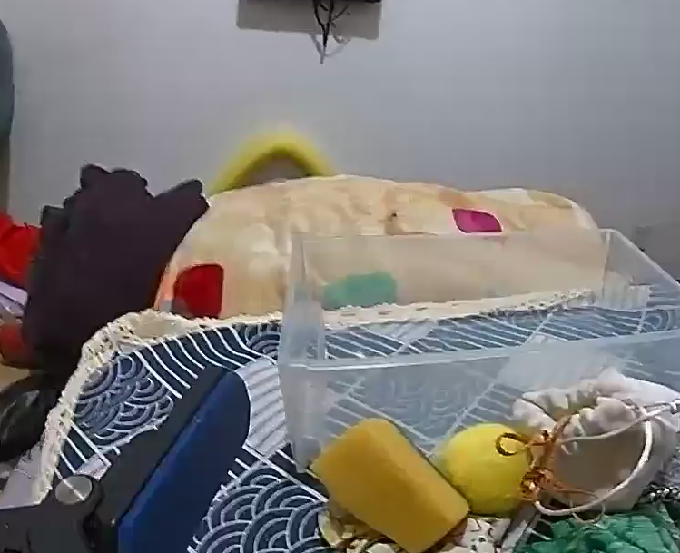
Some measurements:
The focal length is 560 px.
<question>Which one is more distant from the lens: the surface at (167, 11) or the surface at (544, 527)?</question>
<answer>surface at (167, 11)</answer>
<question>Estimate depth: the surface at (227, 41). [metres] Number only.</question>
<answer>1.49</answer>
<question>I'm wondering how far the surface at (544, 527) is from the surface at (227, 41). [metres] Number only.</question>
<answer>1.53</answer>
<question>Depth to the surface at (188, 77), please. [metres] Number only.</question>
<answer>1.53</answer>
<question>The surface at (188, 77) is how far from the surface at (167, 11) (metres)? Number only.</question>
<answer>0.21</answer>
